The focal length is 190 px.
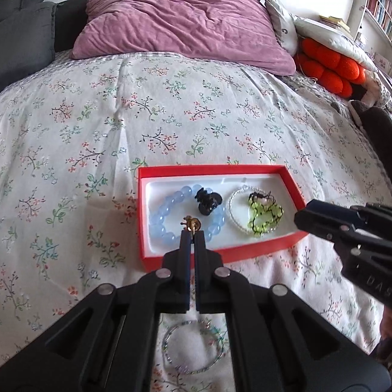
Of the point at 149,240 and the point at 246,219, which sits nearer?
the point at 149,240

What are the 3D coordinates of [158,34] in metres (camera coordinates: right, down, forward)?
(-0.110, -0.486, 0.391)

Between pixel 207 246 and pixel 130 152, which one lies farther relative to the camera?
pixel 130 152

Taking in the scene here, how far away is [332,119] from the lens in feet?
1.299

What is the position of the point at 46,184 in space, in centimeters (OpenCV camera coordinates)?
(-20.5, -1.4, 19.4)

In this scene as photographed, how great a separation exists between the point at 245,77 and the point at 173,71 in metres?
0.194

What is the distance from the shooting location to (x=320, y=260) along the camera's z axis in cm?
20.9

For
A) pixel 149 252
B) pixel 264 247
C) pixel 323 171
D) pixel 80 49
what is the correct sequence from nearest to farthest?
1. pixel 149 252
2. pixel 264 247
3. pixel 323 171
4. pixel 80 49

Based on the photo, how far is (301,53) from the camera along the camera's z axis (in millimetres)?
602

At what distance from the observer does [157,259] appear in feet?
0.444

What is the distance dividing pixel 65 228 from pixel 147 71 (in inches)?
13.45

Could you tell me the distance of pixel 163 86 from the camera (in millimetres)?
309

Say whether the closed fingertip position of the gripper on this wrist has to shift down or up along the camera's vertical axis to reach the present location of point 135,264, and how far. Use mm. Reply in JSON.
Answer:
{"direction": "down", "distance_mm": 40}

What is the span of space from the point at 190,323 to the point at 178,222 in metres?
0.106

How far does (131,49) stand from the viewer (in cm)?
39.8

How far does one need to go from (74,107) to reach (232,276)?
0.366m

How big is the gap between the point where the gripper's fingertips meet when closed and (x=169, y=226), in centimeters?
4.1

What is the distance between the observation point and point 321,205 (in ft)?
0.449

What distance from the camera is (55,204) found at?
181mm

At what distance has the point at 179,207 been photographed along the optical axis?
17.9 centimetres

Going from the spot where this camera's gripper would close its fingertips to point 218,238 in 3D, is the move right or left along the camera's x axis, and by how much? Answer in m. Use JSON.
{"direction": "right", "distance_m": 0.025}

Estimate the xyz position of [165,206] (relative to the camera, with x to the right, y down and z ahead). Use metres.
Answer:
(-0.029, 0.010, 0.174)

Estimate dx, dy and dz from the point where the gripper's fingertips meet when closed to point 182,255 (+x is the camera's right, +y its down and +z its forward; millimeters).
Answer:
(-4, 1, -38)

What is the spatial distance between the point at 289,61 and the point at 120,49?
2.085ft

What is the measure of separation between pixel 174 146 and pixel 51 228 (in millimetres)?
205

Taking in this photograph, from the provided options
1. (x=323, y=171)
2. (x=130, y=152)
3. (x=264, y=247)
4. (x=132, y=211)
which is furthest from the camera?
(x=323, y=171)

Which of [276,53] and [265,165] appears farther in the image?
[276,53]
